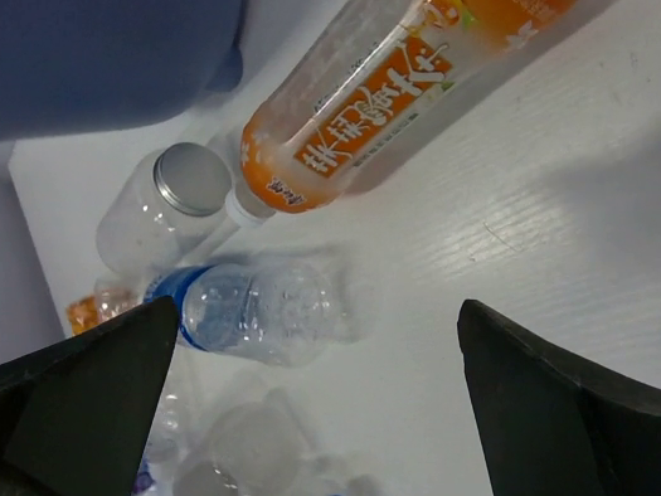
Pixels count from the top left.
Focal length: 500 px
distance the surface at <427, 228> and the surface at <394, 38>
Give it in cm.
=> around 10.8 cm
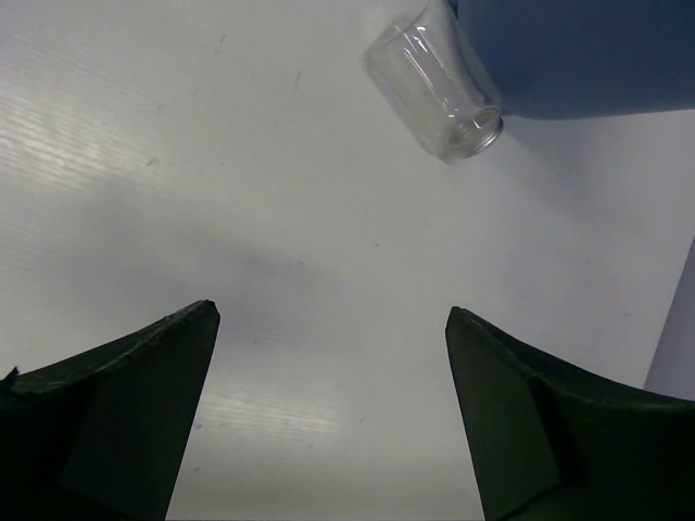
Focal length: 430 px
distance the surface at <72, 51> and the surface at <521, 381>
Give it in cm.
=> around 32.3 cm
